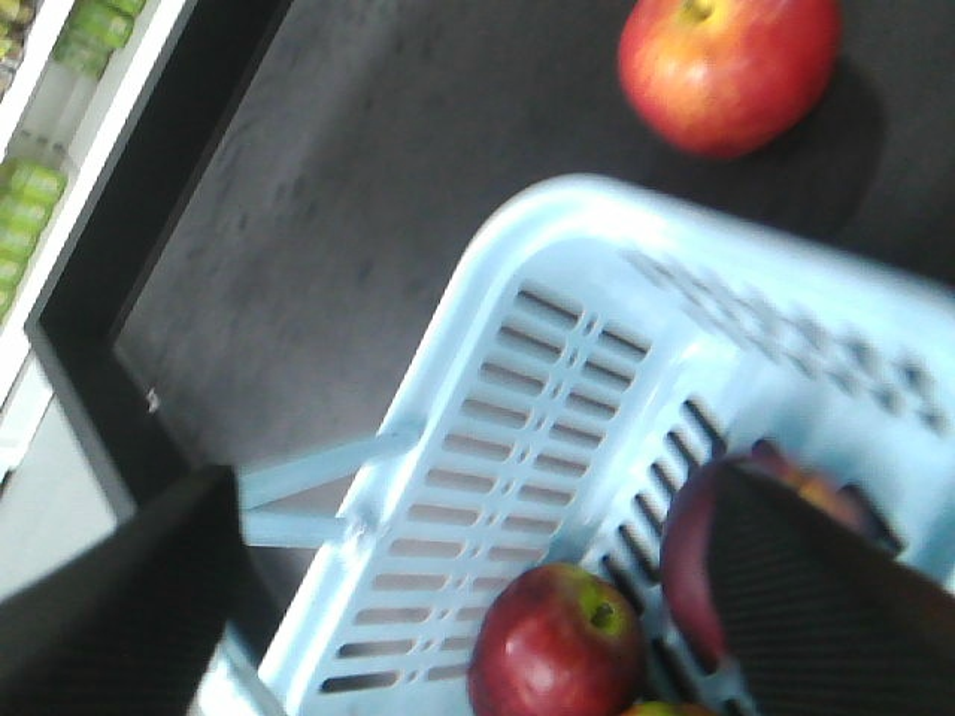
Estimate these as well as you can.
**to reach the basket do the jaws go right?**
Yes

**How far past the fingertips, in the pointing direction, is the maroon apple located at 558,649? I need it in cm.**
13.4 cm

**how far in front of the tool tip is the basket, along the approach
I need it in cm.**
21.7 cm

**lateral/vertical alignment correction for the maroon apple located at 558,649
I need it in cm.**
3.4 cm right, 15.8 cm down

